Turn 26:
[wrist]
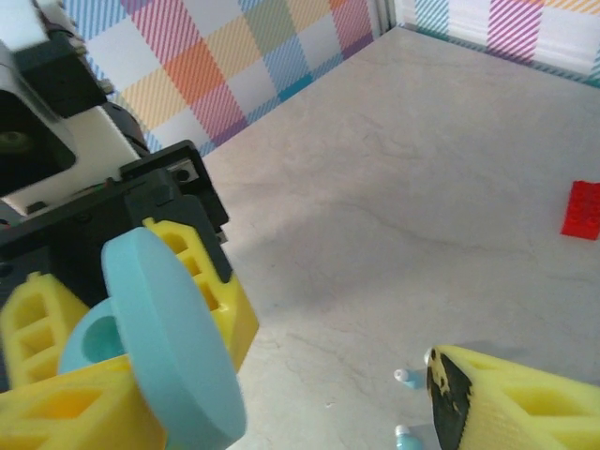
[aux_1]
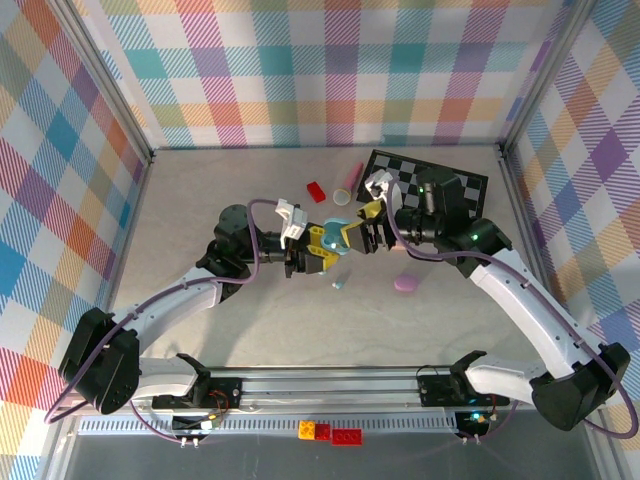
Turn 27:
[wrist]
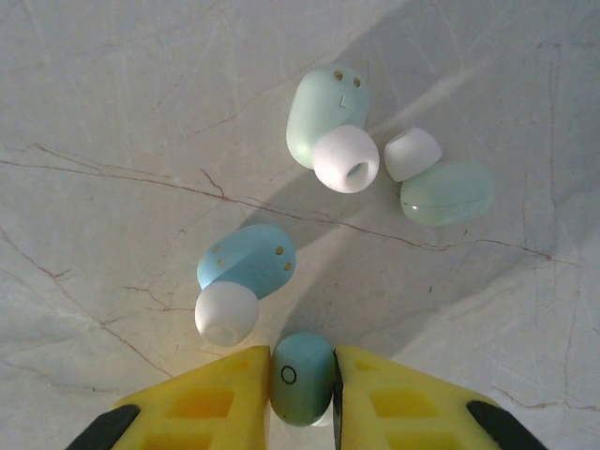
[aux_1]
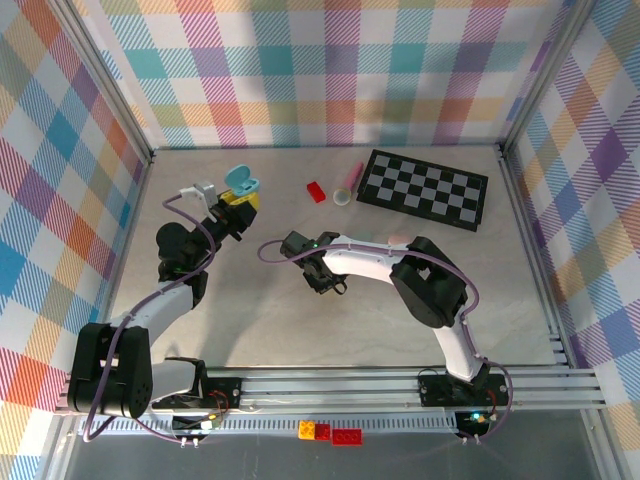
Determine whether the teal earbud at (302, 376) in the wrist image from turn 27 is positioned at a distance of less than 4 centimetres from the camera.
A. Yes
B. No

B.

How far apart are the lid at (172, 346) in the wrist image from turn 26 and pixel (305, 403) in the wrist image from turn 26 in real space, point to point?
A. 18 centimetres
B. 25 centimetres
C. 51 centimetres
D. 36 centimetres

D.

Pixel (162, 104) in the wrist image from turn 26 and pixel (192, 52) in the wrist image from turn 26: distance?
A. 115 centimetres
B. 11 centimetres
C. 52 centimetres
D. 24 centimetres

B.

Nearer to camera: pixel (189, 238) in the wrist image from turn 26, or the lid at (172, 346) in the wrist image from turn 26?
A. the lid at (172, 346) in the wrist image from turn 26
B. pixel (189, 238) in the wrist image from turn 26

A.

